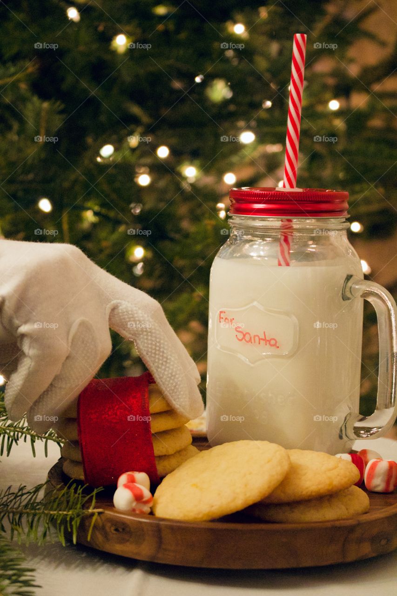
> How much jaw opening does the red and white swirl candy at 133,494 require? Roughly is fine. Spell it out.
two centimetres
> How long is the red metal jar lid from one end to the other? Roughly is fine. Spell it out.
seven centimetres
> How distant is the red glitter ribbon at 116,429 from the red and white swirl candy at 133,494? Roughly is fine. Spell it out.
five centimetres
> Could you tell me the width of the red glitter ribbon? Roughly is fine. Spell it out.
four centimetres
> what depth is the red metal jar lid at
Roughly is fine. Spell it out.
sixty centimetres
> Figure out the length of the round sugar cookie at 221,481. Roughly is fine. Spell it out.
seven centimetres
